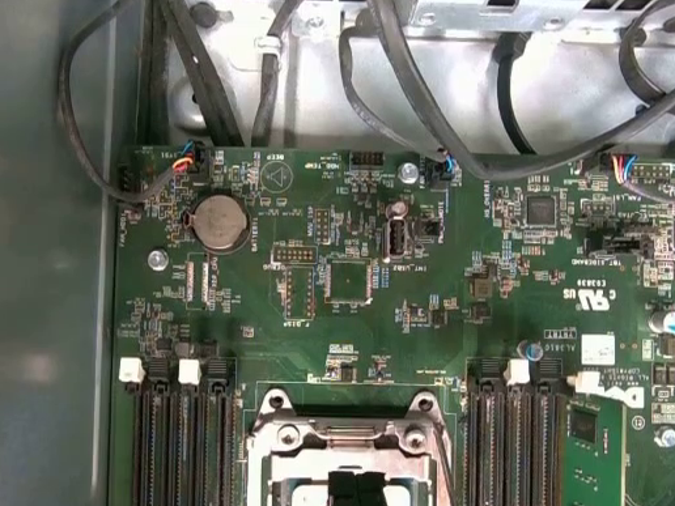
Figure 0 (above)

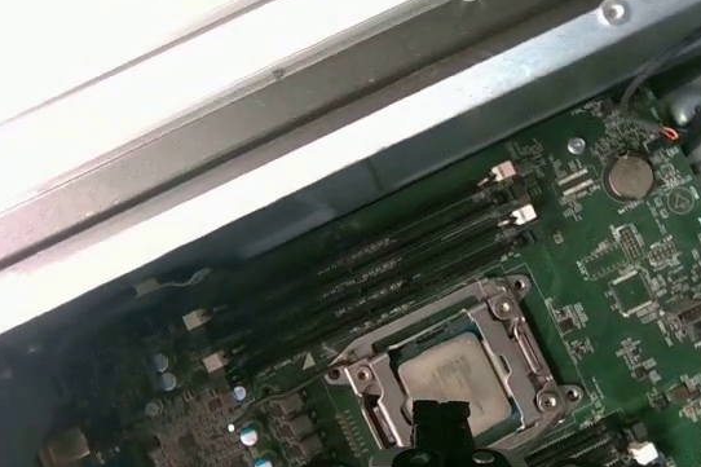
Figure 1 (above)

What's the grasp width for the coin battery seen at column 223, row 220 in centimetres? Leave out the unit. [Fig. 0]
2.0
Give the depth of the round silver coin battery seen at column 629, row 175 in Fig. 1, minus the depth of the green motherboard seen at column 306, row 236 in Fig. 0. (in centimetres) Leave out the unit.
3.4
